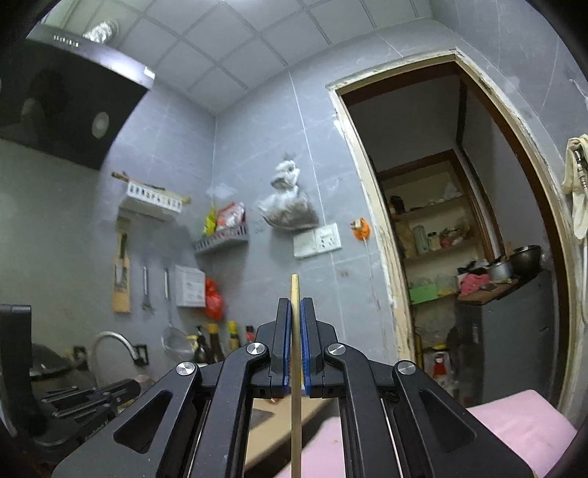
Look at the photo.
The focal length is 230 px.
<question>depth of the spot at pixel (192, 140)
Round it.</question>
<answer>110 cm</answer>
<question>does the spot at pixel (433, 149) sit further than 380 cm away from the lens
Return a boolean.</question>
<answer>False</answer>
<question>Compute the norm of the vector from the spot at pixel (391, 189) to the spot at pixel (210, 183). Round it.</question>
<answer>163 cm</answer>
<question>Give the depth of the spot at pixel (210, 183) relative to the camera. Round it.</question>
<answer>115 cm</answer>
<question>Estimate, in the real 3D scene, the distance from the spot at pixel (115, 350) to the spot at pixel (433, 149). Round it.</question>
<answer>253 cm</answer>
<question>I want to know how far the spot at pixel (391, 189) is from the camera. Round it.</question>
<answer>196 cm</answer>
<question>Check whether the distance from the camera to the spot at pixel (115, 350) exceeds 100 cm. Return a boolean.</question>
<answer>False</answer>
